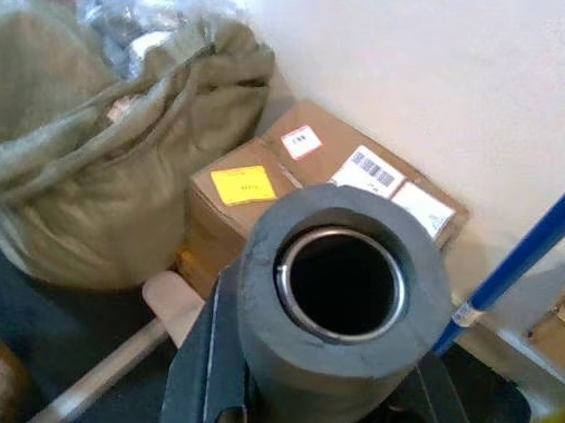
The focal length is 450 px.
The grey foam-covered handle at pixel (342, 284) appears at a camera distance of 6.9 centimetres.
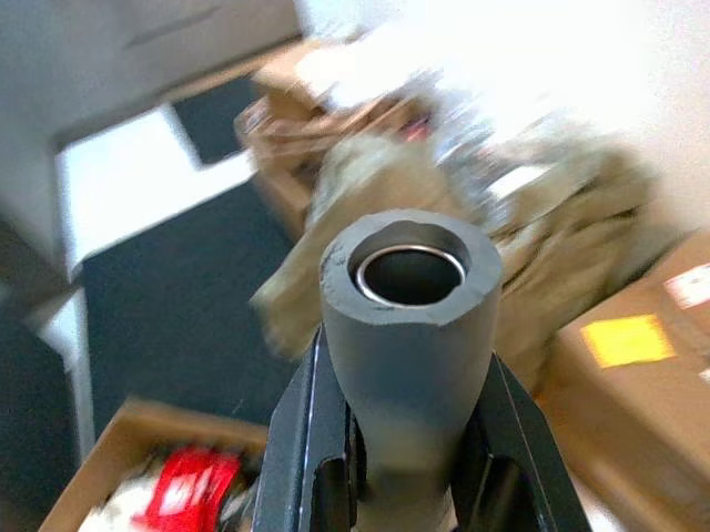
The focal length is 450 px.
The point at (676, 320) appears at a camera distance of 63.2 centimetres.
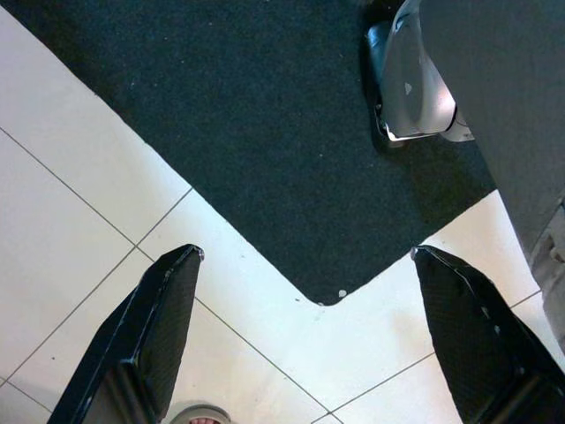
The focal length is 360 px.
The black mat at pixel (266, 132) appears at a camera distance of 61.2 centimetres.
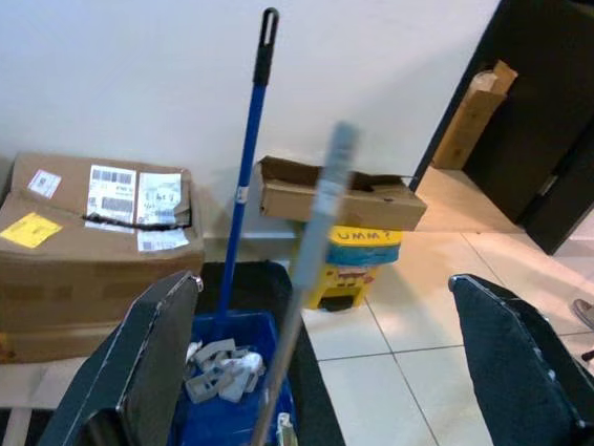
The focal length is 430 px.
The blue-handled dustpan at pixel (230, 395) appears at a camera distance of 90.6 centimetres.
